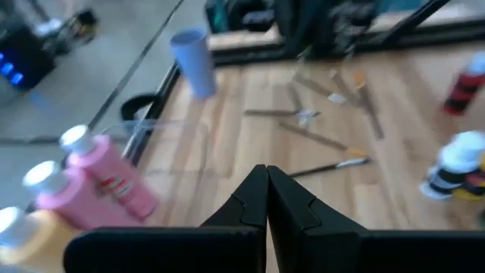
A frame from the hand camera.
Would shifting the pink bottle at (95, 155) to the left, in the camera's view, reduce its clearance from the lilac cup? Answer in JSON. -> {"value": "no"}
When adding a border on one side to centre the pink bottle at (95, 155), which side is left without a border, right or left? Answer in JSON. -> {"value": "right"}
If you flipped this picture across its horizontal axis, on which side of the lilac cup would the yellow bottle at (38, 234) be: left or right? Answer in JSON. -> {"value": "left"}
